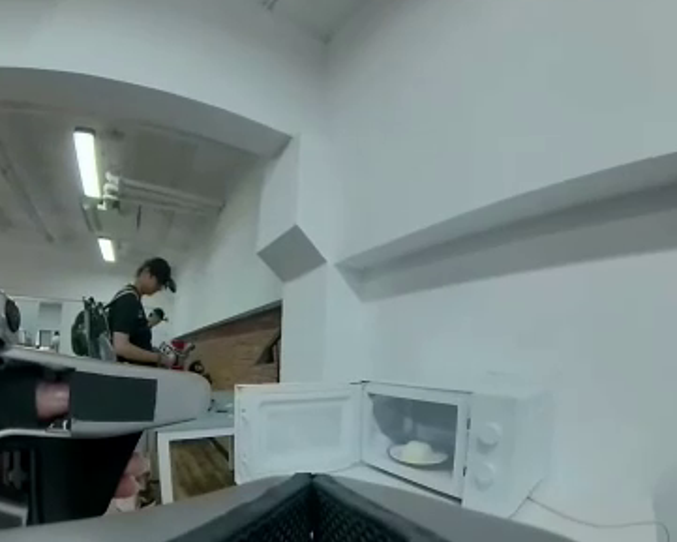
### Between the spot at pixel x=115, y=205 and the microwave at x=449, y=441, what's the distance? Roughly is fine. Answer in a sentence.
The segment joining the spot at pixel x=115, y=205 and the microwave at x=449, y=441 has a length of 4.3 m.

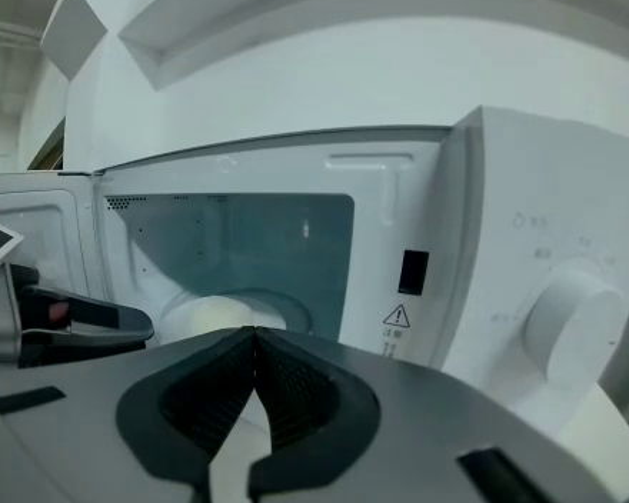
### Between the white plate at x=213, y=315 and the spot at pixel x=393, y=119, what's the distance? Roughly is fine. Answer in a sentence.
The segment joining the white plate at x=213, y=315 and the spot at pixel x=393, y=119 has a length of 0.4 m.

